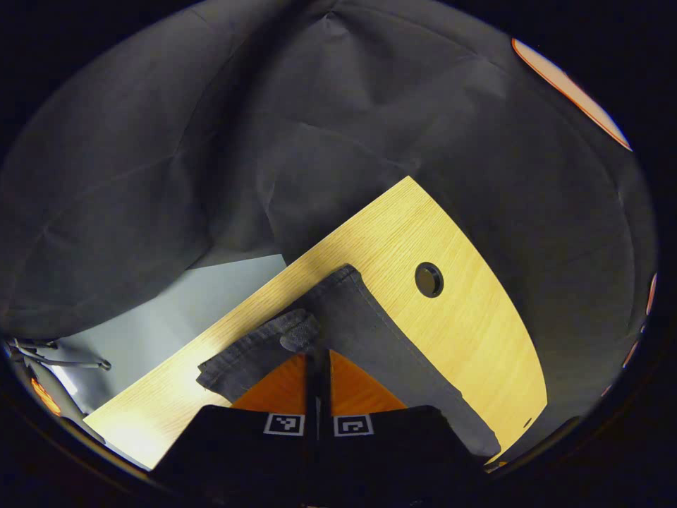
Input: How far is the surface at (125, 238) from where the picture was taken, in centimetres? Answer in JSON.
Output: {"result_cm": 37.6}
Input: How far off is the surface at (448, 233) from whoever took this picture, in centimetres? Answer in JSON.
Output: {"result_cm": 35.1}
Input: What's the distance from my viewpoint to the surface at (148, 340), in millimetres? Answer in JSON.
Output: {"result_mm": 720}
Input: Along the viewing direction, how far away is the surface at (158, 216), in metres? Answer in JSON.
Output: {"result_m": 0.417}
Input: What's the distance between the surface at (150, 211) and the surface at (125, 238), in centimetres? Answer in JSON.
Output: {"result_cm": 11.9}
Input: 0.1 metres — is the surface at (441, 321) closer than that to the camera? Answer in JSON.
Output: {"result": false}
